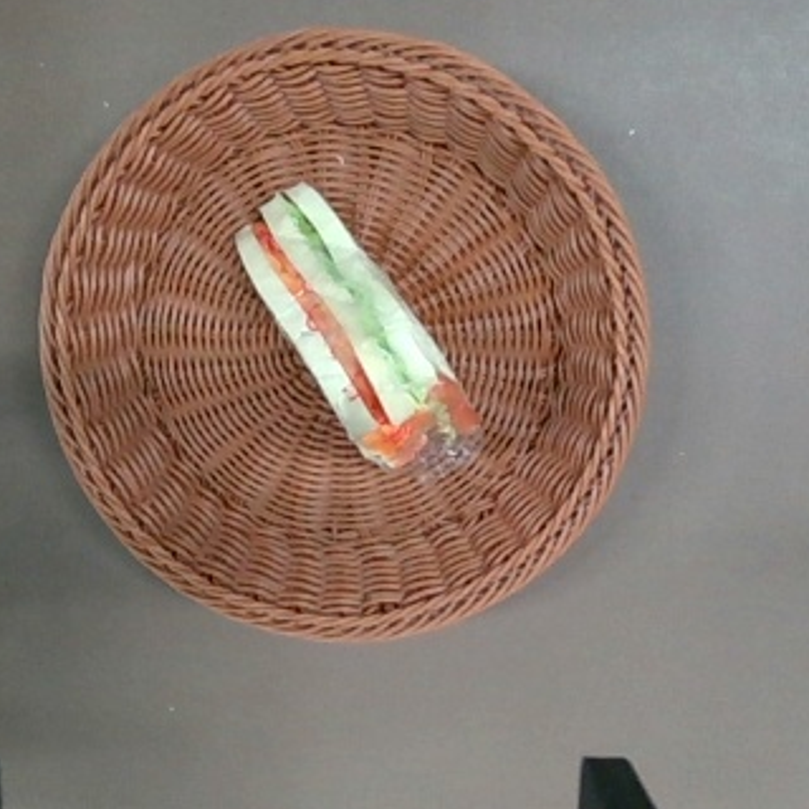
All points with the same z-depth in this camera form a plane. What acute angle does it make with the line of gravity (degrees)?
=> about 79 degrees
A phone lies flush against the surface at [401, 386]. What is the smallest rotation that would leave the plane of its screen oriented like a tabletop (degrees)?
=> about 38 degrees
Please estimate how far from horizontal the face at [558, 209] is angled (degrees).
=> about 63 degrees
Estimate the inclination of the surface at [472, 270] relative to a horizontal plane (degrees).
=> about 6 degrees
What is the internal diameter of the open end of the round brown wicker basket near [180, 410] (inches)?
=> about 10.8 inches
